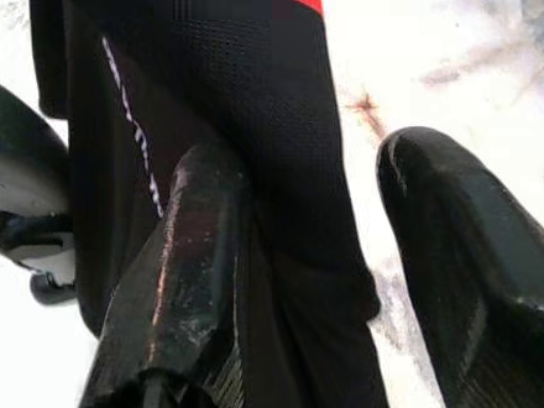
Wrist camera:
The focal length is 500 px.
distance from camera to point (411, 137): 3.4 inches
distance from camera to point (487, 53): 42.5 inches
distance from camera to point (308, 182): 3.6 inches
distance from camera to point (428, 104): 39.2 inches
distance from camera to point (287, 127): 3.4 inches
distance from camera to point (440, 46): 42.5 inches
